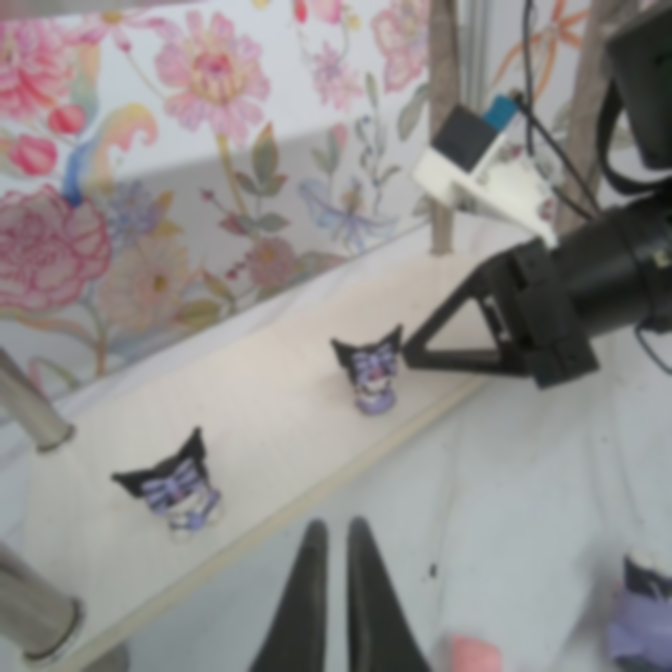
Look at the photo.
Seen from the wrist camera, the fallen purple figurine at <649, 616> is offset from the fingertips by one hundred seventy-three millimetres to the right.
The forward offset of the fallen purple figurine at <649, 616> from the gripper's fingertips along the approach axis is fifty-five millimetres.
